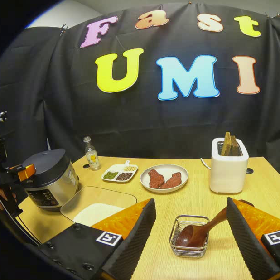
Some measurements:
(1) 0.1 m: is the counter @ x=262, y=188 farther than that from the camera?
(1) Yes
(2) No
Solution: 1
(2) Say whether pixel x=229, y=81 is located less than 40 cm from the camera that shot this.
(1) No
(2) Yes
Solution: 1
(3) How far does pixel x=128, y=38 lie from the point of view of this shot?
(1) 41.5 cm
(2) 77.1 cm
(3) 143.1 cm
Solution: 2
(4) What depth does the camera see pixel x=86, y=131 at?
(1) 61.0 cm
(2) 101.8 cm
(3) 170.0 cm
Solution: 2
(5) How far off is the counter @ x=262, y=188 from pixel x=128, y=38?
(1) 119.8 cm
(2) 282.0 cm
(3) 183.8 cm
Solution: 1
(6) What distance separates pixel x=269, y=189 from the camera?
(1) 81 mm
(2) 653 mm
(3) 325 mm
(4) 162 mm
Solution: 3
